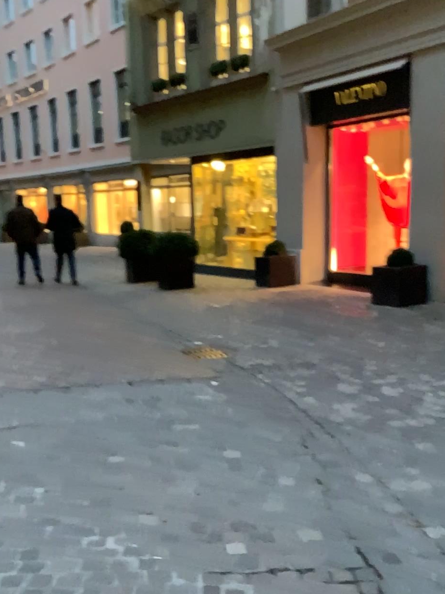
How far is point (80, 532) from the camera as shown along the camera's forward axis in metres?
3.08

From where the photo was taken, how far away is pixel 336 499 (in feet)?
11.4

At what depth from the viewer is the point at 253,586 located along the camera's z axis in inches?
104

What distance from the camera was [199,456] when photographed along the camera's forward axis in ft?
13.3

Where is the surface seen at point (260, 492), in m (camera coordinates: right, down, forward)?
(0.18, 0.91, 3.55)

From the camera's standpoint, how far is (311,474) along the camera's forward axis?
12.5 ft

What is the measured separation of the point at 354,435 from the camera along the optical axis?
444cm

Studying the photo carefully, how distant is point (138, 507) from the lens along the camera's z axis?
335 centimetres

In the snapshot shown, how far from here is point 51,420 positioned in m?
4.71

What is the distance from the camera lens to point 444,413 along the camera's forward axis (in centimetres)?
481
